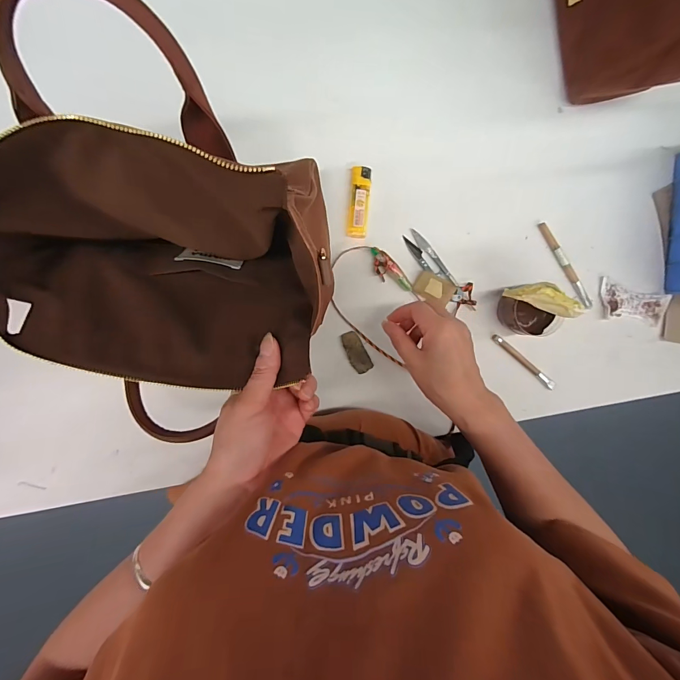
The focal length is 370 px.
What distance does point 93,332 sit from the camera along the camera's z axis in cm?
29.3

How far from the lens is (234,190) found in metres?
0.254

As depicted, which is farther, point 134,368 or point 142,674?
point 134,368

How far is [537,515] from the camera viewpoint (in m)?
0.330

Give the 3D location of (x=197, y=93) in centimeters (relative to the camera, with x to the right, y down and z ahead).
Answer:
(-8.9, -15.5, 23.3)

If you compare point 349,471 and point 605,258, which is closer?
point 349,471

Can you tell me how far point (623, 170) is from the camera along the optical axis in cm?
47.3

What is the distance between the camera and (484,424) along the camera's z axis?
337 millimetres

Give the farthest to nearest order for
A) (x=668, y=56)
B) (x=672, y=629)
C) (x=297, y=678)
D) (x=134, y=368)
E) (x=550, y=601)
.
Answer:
(x=668, y=56)
(x=134, y=368)
(x=672, y=629)
(x=550, y=601)
(x=297, y=678)

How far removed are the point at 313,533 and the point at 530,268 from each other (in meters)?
0.419

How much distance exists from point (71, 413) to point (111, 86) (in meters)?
0.354

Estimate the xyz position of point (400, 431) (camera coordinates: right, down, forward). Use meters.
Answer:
(0.066, 0.099, 0.404)

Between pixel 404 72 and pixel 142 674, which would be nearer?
pixel 142 674

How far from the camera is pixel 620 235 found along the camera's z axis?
49.0cm

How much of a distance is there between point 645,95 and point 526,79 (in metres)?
0.140

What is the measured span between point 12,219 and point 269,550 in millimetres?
302

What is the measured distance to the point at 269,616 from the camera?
18.2cm

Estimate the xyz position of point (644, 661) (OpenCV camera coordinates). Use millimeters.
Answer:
(147, 155, 179)

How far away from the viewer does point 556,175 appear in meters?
0.474

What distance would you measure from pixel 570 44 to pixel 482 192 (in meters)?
0.190

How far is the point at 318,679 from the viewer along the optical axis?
0.160 m

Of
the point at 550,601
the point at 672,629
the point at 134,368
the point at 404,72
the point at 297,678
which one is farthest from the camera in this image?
the point at 404,72

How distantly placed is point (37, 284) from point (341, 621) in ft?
1.018
